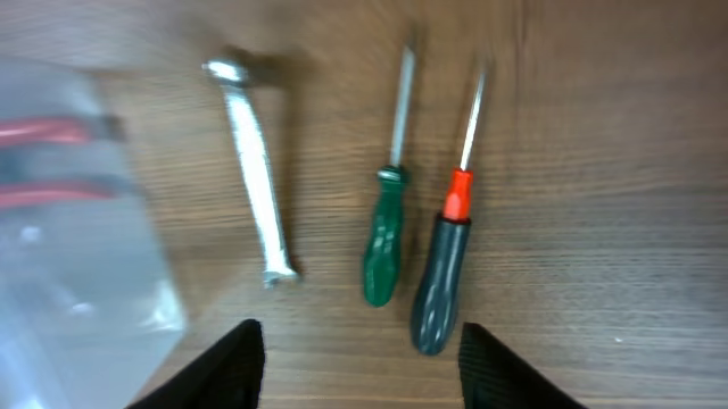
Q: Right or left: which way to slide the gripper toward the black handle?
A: right
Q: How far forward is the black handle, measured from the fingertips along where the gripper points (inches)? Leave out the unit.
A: 2.9
